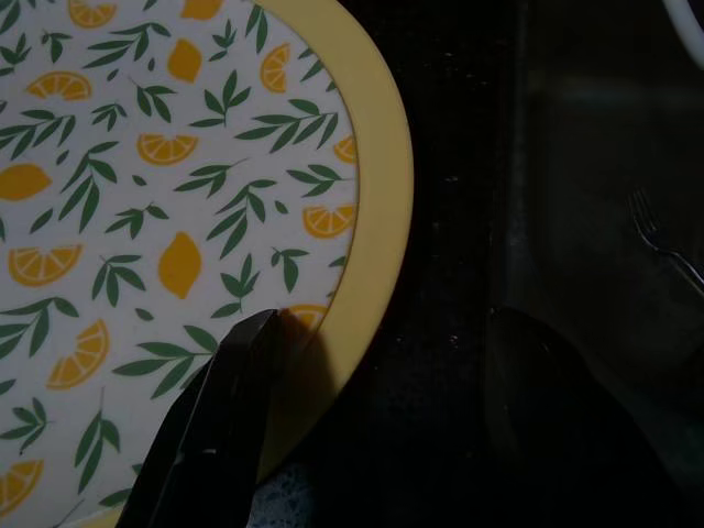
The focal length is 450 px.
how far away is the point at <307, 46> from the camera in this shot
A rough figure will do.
about 14 cm

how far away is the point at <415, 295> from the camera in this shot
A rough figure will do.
about 12 cm

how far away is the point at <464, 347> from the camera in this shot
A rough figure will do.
about 12 cm

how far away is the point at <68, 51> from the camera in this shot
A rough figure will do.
about 15 cm

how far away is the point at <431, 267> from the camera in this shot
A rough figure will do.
about 12 cm

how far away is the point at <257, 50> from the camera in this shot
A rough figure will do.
about 14 cm

